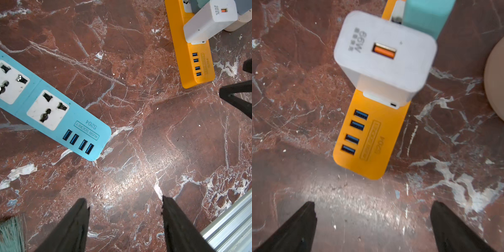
What distance is the blue power strip at (37, 104) from the robot's fingertips?

About 140 mm.

